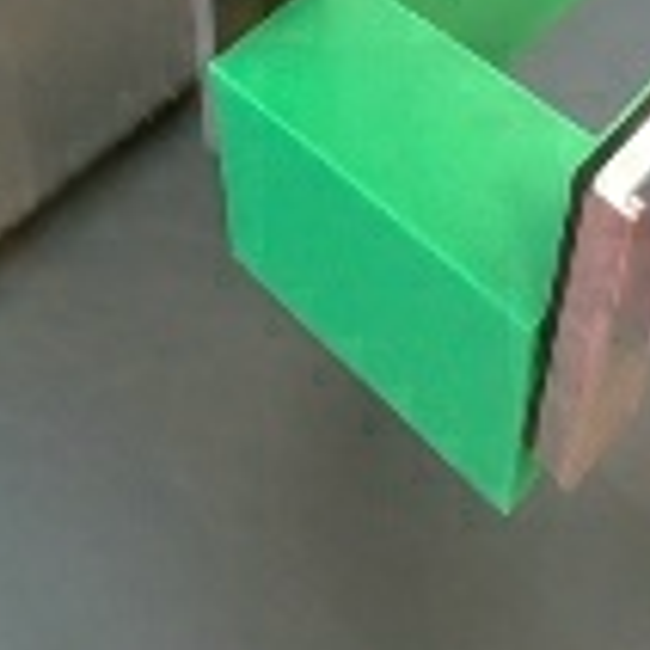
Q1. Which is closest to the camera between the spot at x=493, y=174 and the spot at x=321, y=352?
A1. The spot at x=493, y=174.

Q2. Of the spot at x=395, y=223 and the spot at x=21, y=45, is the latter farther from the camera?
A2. Yes.

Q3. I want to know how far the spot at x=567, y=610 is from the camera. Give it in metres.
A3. 0.202 m.

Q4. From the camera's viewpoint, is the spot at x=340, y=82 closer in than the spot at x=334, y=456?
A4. Yes.

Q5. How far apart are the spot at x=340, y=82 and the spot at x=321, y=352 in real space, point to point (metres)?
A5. 0.092 m.

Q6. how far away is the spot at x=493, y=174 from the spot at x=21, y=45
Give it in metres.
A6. 0.159 m.

